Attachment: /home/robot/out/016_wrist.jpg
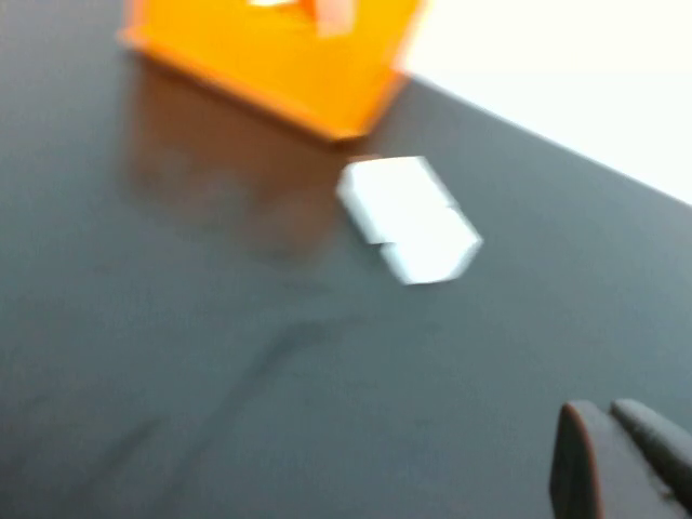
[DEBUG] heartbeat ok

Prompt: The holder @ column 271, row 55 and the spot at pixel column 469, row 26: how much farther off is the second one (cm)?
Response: 10.4 cm

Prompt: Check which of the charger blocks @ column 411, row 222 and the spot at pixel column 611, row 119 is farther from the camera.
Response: The spot at pixel column 611, row 119

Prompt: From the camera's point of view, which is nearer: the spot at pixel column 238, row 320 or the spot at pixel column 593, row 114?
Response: The spot at pixel column 238, row 320

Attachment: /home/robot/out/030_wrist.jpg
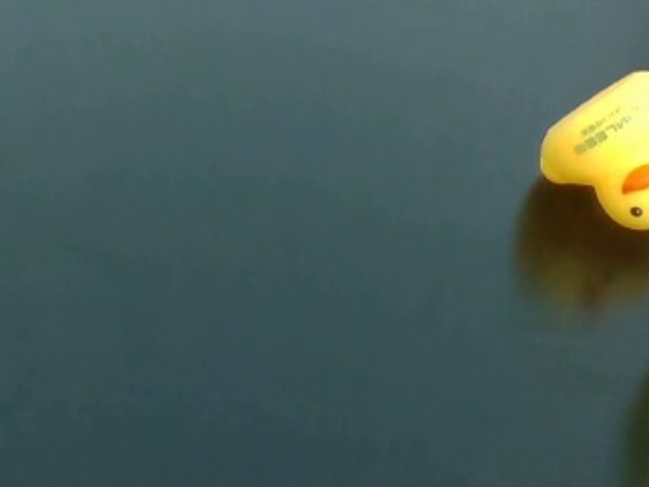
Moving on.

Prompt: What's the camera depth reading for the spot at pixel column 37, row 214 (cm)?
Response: 36.1 cm

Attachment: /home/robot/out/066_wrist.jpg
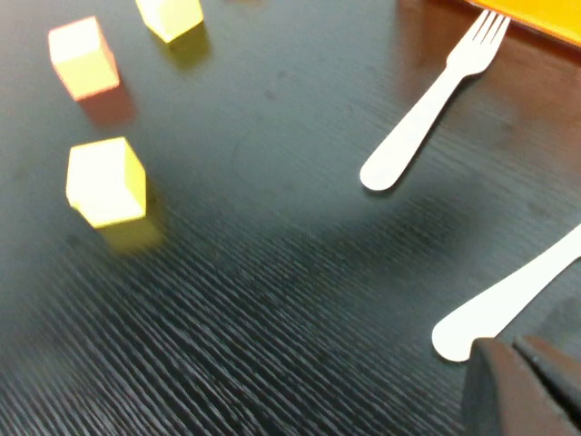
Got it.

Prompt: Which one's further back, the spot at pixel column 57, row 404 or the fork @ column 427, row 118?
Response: The fork @ column 427, row 118

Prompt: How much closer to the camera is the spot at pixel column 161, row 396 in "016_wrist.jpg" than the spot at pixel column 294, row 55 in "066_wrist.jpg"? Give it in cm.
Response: 9.1 cm

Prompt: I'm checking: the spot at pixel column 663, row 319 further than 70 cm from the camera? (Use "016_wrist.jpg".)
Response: No

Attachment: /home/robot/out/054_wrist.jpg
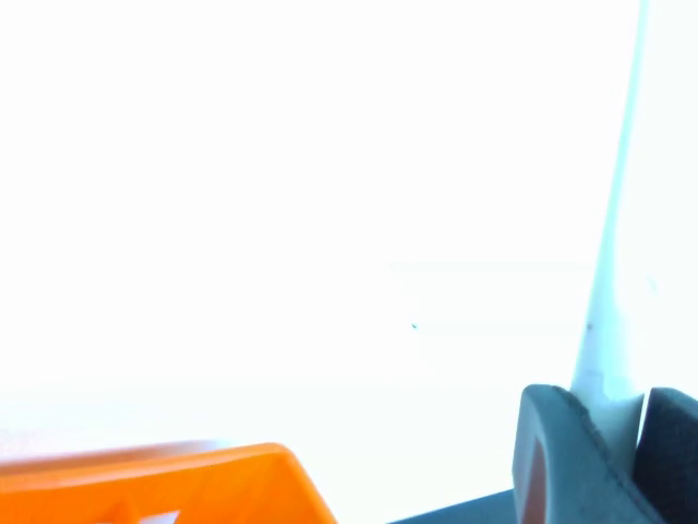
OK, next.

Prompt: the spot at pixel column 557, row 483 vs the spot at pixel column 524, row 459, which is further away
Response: The spot at pixel column 524, row 459

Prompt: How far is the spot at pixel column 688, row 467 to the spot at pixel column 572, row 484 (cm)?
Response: 2.6 cm

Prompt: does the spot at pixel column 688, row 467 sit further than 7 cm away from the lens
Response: Yes

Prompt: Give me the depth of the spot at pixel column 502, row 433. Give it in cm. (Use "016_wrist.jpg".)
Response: 35.9 cm

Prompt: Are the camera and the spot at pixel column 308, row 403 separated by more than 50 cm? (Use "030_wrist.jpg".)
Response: No

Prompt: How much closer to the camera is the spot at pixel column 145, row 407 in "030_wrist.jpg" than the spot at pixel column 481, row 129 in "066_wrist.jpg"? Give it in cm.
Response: 4.6 cm

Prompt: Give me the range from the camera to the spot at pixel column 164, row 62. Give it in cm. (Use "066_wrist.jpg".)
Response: 42.6 cm

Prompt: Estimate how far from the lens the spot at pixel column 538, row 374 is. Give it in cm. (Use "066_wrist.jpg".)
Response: 9.7 cm

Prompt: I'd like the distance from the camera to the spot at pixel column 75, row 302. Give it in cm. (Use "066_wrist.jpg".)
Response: 32.8 cm

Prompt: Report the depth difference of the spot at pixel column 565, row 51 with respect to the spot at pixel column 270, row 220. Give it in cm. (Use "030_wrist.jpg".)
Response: 13.5 cm

